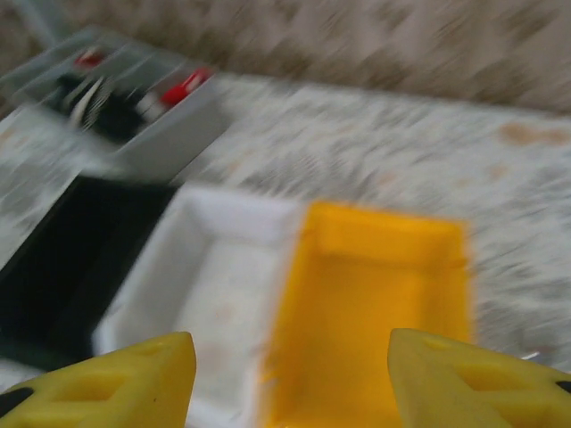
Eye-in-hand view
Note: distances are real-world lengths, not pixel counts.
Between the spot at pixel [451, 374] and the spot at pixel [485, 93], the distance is 0.467 m.
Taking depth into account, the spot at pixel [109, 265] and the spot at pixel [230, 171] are 0.173 m apart.
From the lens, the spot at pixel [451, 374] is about 0.067 m away.
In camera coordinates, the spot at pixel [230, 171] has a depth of 0.433 m.
